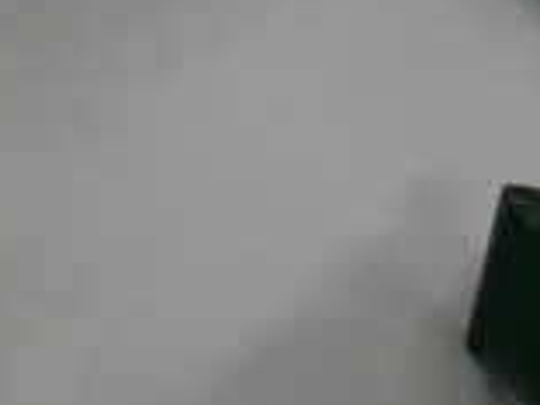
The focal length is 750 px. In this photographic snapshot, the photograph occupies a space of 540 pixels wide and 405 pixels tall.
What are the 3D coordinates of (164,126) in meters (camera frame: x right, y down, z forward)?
(-0.016, -0.012, 0.114)

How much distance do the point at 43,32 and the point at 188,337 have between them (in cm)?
5.4

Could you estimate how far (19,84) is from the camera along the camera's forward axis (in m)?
0.111

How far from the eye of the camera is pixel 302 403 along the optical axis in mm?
99

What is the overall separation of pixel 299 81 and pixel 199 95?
0.016 metres

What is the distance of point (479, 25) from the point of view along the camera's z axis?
0.137 m

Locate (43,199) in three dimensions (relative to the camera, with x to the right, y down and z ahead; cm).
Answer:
(-3.2, -0.1, 10.3)

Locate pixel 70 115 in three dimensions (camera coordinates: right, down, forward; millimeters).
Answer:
(-30, -13, 111)

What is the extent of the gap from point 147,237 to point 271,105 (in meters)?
0.030

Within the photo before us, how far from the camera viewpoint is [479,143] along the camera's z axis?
0.412ft

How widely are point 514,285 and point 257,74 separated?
5.1 centimetres

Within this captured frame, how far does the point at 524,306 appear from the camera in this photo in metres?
0.089

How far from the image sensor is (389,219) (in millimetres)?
115

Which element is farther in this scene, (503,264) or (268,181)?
(268,181)

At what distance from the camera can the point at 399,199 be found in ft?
0.385

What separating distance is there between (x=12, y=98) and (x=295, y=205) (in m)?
0.045

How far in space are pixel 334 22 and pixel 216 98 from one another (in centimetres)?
2.6

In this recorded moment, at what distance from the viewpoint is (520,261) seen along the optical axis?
0.295 feet

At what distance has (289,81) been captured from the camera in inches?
4.83

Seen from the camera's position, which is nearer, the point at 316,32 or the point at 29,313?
the point at 29,313
